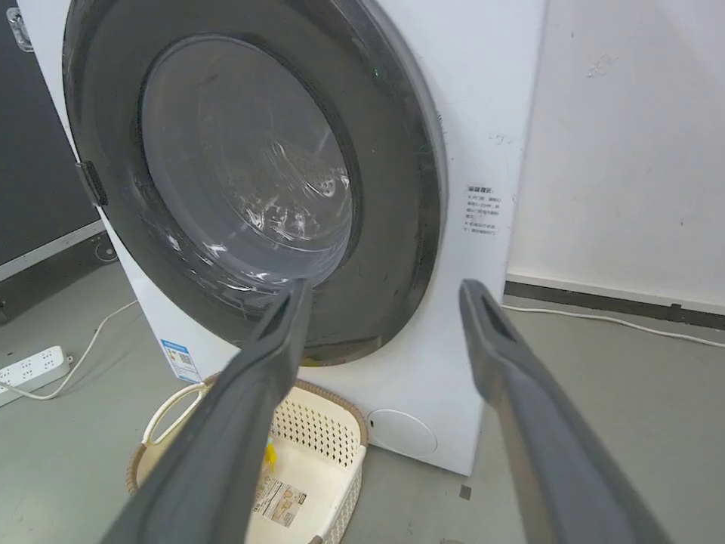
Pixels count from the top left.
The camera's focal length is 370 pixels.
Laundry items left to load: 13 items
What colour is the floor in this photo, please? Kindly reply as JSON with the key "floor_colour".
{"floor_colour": "grey"}

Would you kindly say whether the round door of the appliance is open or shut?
Shut

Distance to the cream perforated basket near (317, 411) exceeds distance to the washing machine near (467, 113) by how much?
Around 295 mm

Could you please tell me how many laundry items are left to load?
There are 13 items left to load.

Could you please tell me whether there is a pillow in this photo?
No, there isn't.

